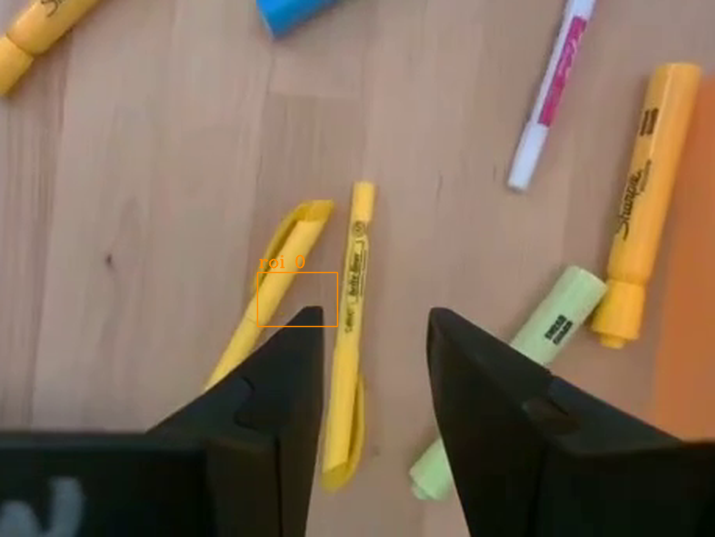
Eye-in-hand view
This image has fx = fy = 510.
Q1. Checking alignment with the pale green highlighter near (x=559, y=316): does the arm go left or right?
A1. Hmm, right.

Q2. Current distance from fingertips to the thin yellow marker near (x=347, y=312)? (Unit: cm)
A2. It measures 11.8 centimeters.

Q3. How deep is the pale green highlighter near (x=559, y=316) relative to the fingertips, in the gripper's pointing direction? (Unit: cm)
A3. That'd be 9.6 centimeters.

